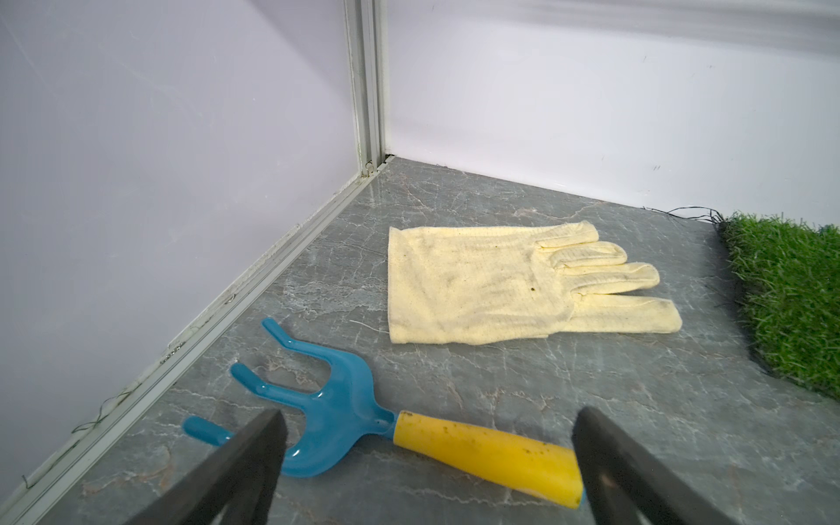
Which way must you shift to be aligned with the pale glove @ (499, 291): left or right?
From what I can see, right.
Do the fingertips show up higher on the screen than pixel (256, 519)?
Yes.
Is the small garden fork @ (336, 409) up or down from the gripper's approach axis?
The gripper should go down.
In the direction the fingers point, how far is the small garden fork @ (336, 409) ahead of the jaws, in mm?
Roughly 59 millimetres.
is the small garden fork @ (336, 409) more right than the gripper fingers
No.
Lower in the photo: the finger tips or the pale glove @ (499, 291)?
The finger tips are lower in the photo.
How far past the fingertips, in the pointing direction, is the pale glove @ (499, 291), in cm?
Approximately 15.5 centimetres.
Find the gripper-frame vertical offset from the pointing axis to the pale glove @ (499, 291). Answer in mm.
It's 52 millimetres down in the gripper's frame.
